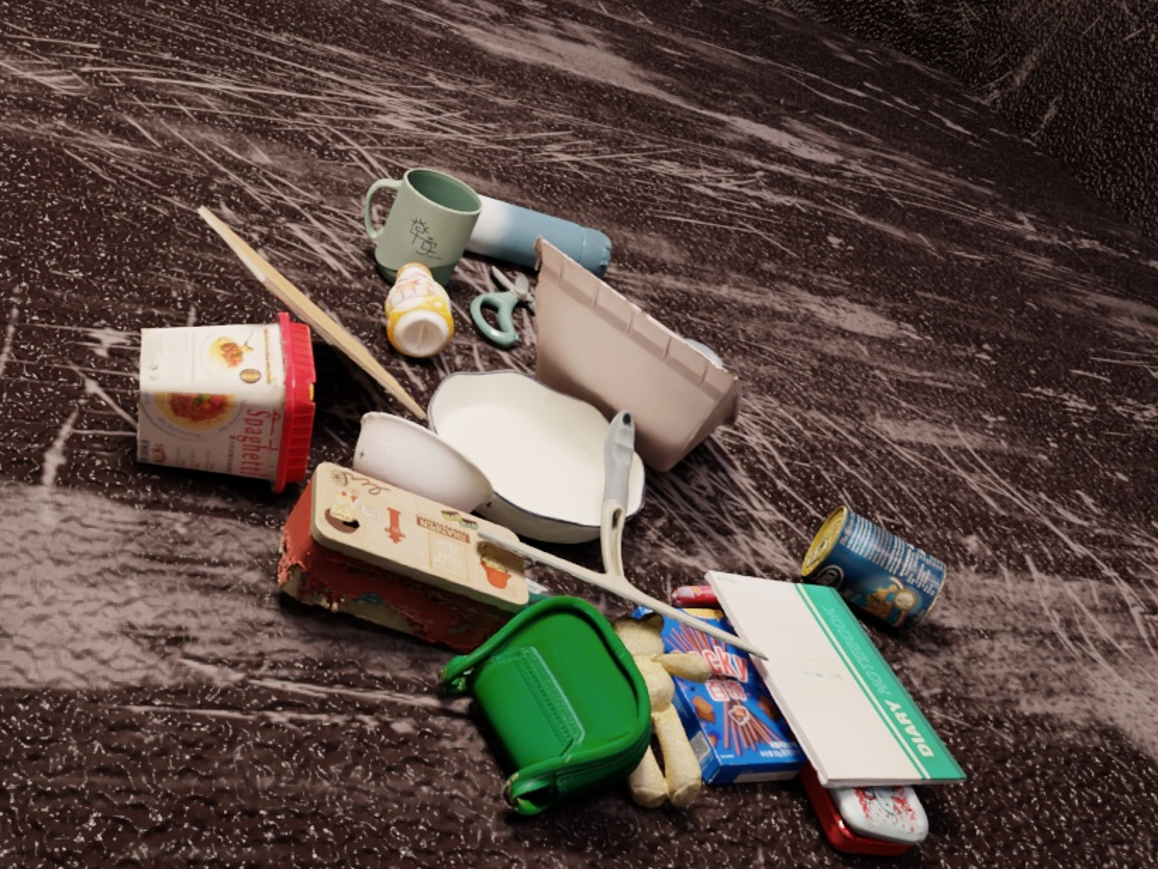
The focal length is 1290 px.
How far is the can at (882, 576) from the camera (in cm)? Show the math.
Edges: (814, 536), (933, 604)
Real size ~ 12.7 cm
Size in pixels = sqrt((933 - 814)**2 + (604 - 536)**2) = 137 px
Distance = focal length * real size / size in pixels = 1290 * 12.7 / 137 = 119.6 cm
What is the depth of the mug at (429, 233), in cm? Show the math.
Edges: (362, 213), (480, 213)
Real size ~ 12.0 cm
Size in pixels = 480 - 362 = 118 px
Distance = focal length * real size / size in pixels = 1290 * 12.0 / 118 = 131.2 cm
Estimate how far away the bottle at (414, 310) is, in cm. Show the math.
Edges: (416, 262), (416, 358)
Real size ~ 9.2 cm
Size in pixels = 358 - 262 = 96 px
Distance = focal length * real size / size in pixels = 1290 * 9.2 / 96 = 123.6 cm
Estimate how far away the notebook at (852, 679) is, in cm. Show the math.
Edges: (708, 572), (965, 777)
Real size ~ 26.2 cm
Size in pixels = sqrt((965 - 708)**2 + (777 - 572)**2) = 329 px
Distance = focal length * real size / size in pixels = 1290 * 26.2 / 329 = 102.7 cm
